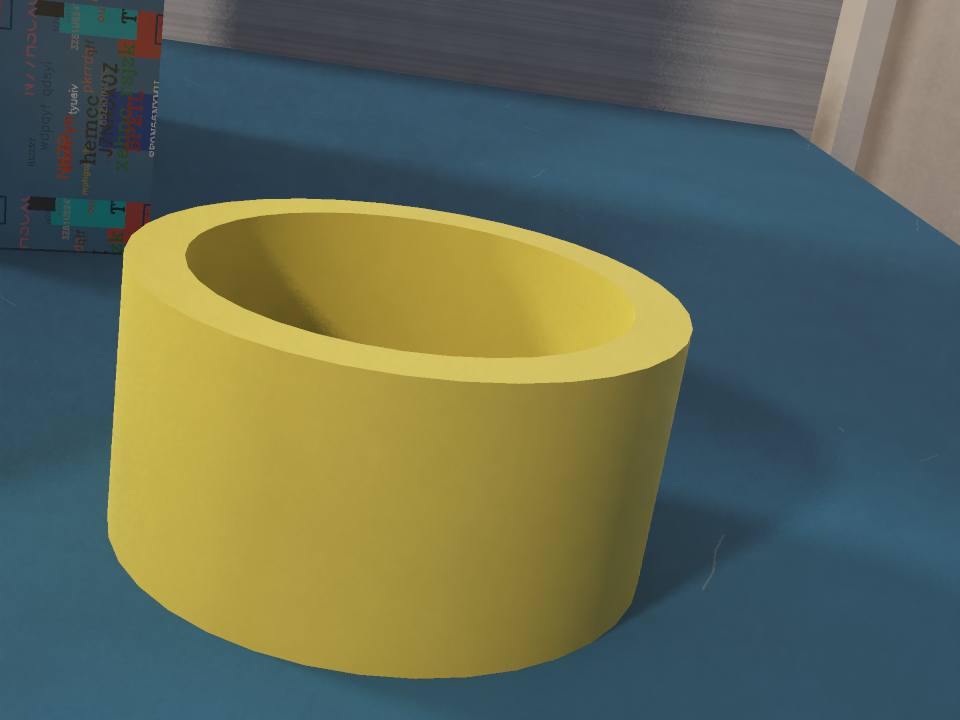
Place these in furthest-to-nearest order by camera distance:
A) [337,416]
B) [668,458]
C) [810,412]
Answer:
[810,412], [668,458], [337,416]

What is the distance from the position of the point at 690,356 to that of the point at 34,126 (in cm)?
18.3

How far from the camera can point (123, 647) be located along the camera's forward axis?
197 mm

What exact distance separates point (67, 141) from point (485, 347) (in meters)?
0.150

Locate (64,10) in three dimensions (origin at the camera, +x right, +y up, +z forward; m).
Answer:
(-0.106, 0.089, 0.342)

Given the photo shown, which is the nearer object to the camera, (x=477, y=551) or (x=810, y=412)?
(x=477, y=551)

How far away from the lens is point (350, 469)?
18.8 cm

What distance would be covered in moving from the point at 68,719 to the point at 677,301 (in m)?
0.121

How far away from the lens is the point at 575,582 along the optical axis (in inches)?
8.17

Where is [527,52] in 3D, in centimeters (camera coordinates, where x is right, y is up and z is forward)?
(2.7, 17.4, 75.9)

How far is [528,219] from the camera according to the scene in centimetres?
48.0

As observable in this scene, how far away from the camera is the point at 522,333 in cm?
26.4

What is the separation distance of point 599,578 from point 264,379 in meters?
0.063

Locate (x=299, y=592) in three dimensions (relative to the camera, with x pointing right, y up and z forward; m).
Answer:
(-0.026, -0.034, 0.196)

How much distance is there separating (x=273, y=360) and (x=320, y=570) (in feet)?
0.104

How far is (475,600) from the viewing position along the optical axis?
198 millimetres

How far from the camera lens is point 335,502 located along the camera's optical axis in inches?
7.49

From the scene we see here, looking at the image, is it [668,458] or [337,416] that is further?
[668,458]

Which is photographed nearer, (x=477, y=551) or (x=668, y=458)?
(x=477, y=551)

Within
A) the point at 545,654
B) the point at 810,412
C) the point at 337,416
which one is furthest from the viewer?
the point at 810,412

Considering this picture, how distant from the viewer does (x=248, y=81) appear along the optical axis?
2.161 ft

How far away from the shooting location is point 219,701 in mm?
188

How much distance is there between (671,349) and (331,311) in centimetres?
8.1
